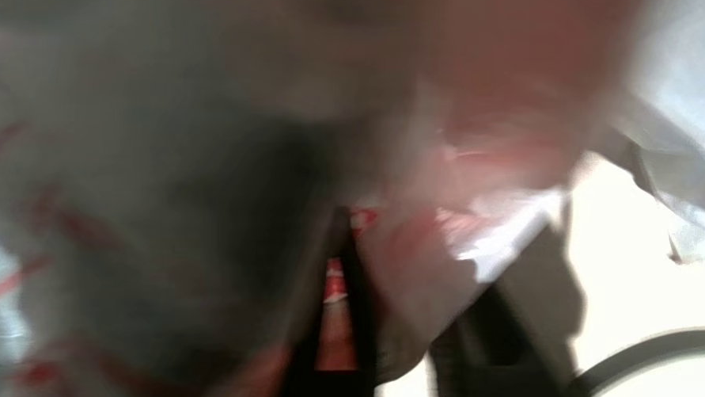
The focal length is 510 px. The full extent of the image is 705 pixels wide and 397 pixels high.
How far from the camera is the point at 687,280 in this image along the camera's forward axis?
0.361 metres

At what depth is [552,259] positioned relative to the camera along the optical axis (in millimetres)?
355

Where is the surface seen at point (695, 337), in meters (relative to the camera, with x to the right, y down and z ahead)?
(0.262, 0.106, 0.377)

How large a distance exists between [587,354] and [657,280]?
0.075 meters

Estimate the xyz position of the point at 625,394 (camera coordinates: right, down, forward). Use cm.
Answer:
(21.7, 15.6, 39.2)

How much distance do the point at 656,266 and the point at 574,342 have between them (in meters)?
0.080

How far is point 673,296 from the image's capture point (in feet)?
1.198

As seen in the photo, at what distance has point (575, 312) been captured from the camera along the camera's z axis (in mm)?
369

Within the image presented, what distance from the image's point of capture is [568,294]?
36.5 centimetres

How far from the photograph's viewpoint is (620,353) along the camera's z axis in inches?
14.94

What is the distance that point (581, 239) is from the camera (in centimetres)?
35.0

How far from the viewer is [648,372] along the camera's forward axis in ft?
1.266
